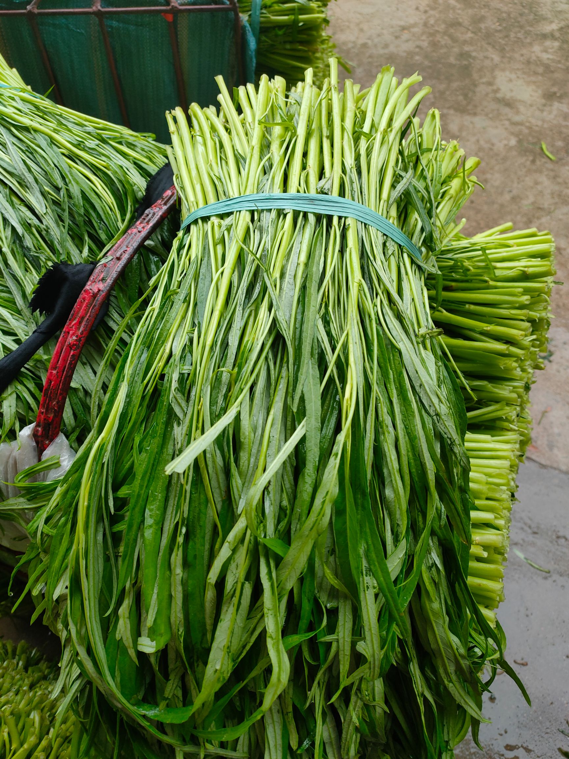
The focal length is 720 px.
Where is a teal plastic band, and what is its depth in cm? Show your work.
Position in the image: (307, 206)
Edge pixels: (193, 211), (419, 250)
Span in pixels = √((419 - 193)² + (250 - 211)²) = 229 px
Real span ≈ 18.0 cm
Distance = focal length × real span / span in pixels = 720 × 18.0 / 229 = 56.6 cm
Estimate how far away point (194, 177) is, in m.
0.616
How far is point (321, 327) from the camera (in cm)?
51.8
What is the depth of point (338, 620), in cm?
47.4
